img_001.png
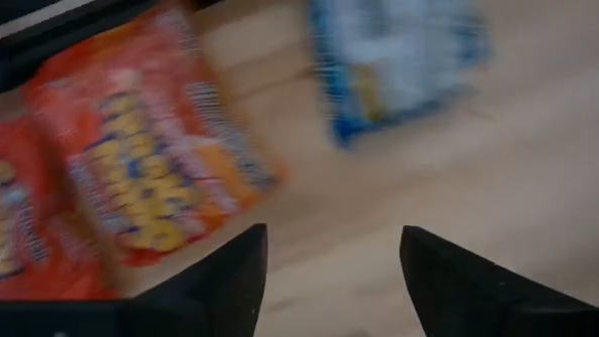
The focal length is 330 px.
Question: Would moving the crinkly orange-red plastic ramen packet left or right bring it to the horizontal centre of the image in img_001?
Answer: right

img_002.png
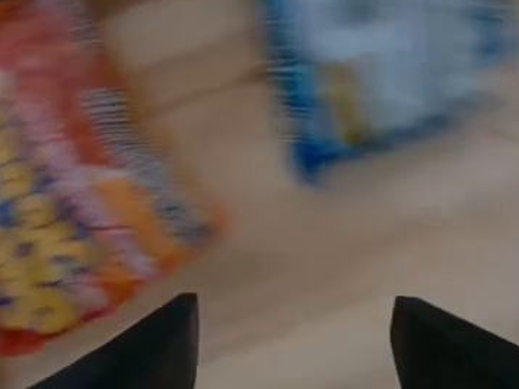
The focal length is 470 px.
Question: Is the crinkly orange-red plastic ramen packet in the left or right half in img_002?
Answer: left

